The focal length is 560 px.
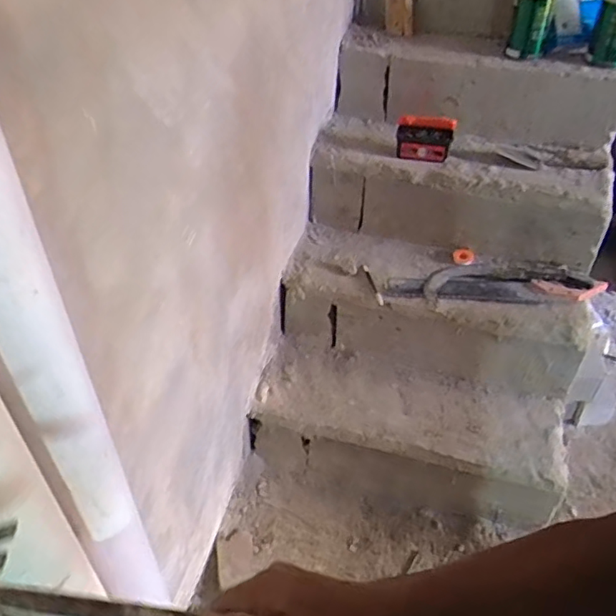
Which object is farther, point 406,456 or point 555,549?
point 406,456

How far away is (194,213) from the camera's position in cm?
87.4

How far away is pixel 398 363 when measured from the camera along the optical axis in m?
1.52

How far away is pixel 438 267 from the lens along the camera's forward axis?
4.951ft

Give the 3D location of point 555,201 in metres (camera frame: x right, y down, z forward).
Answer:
(0.590, -0.254, 1.340)

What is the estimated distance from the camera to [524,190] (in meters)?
1.34

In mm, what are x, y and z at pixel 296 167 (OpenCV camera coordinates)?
(-28, -348, 1384)

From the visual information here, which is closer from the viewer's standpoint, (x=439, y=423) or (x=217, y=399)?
(x=217, y=399)

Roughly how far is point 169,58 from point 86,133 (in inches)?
8.05

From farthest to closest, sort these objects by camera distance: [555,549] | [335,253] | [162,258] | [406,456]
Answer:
[335,253] > [406,456] > [162,258] > [555,549]

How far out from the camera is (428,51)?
152.1 cm

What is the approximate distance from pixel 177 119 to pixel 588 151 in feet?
3.63

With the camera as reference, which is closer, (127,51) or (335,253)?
(127,51)

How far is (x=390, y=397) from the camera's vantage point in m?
1.46

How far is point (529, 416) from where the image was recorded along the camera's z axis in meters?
1.41

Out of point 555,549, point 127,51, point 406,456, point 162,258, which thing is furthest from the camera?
point 406,456

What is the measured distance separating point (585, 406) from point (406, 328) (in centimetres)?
66.8

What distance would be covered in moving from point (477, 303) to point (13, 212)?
1.20 m

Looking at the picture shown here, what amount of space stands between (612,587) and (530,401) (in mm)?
1135

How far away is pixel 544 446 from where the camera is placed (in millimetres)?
1352

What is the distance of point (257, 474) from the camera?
1.54 m

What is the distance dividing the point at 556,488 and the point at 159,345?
0.97 meters

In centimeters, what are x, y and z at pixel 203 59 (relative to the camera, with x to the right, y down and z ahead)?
(-15.2, -36.3, 81.2)
